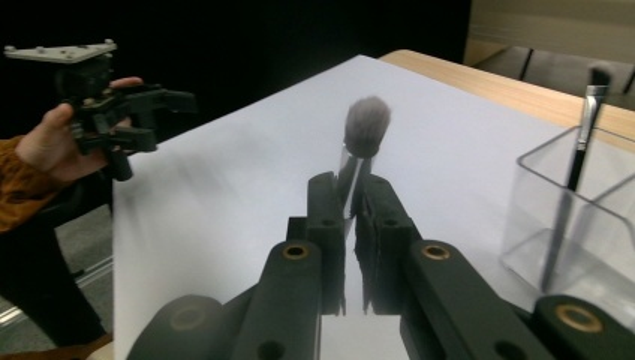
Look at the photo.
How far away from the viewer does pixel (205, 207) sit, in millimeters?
About 396 mm from the camera.
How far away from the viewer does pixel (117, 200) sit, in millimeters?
About 456 mm from the camera.
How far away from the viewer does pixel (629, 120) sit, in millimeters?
About 376 mm from the camera.
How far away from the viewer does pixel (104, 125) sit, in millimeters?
About 328 mm from the camera.
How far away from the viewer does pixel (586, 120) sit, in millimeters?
About 202 mm from the camera.
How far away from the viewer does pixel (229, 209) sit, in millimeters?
About 384 mm from the camera.
